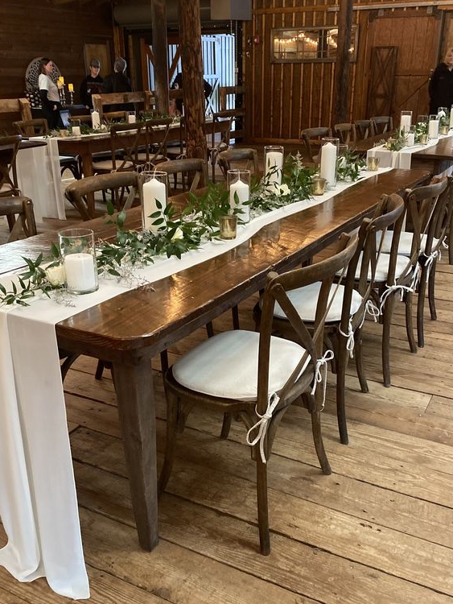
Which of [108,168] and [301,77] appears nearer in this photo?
[108,168]

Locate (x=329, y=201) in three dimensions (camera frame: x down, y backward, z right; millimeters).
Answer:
(-499, -3001, 515)

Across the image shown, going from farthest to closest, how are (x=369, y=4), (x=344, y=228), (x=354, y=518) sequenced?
(x=369, y=4), (x=344, y=228), (x=354, y=518)

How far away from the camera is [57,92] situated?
27.9 feet

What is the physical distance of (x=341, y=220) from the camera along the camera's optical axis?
8.58 ft

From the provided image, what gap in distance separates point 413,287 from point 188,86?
113 inches

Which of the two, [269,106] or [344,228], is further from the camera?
[269,106]

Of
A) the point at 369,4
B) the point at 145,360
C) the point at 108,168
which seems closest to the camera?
the point at 145,360

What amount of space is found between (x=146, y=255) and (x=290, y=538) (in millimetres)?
1050

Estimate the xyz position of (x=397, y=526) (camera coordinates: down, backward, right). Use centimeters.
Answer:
(74, -192, 56)

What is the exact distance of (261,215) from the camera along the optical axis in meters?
2.68

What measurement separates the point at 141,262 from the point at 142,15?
1112cm

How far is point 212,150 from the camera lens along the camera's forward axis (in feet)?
21.9

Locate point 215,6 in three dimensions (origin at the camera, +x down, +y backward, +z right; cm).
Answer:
(-510, -1057, -19)

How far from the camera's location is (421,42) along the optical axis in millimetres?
10179

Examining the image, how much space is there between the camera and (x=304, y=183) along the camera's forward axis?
303 cm

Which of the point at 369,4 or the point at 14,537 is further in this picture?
the point at 369,4

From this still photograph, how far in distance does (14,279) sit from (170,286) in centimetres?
49

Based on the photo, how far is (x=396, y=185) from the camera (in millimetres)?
3388

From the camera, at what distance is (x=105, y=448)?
2.35 meters

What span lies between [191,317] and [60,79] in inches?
377

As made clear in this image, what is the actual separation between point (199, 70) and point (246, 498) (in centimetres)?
380

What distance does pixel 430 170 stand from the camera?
4.28 meters
